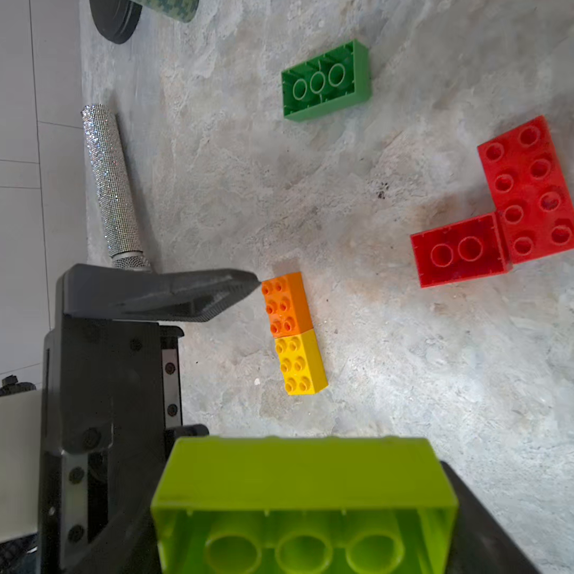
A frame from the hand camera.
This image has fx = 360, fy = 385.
Query: Distance of the lime-green lego brick @ (300,494) from the gripper fingertips in cm?
Result: around 2.8 centimeters
